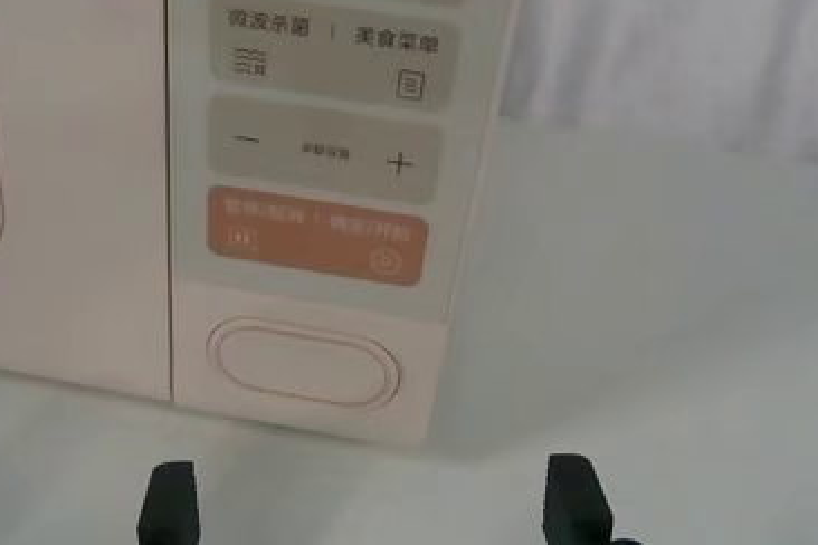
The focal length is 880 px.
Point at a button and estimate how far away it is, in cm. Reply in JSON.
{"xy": [269, 356], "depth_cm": 26.3}
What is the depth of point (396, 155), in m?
0.220
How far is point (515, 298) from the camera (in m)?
0.371
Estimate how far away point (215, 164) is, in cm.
23.0
